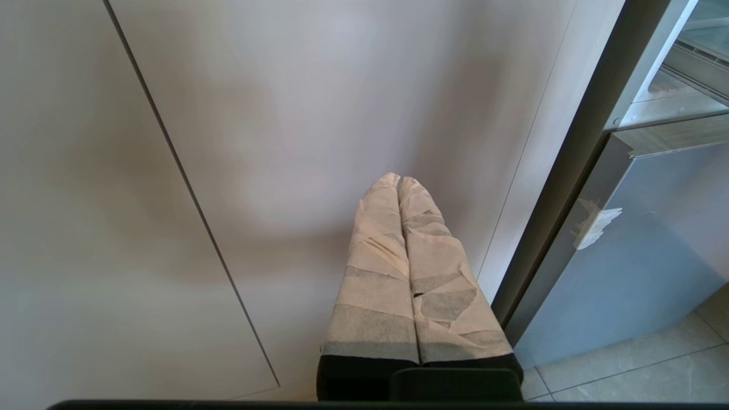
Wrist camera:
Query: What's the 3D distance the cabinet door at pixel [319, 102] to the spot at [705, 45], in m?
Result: I get 0.479 m.
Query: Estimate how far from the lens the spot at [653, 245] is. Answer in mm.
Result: 686 mm, roughly.
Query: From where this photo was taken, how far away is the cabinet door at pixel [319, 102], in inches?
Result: I'd estimate 15.8 in.
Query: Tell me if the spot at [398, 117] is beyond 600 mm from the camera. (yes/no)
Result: No.
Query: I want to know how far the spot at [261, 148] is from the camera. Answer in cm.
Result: The camera is 42.2 cm from the spot at [261, 148].
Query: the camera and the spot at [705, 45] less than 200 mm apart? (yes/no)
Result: No.
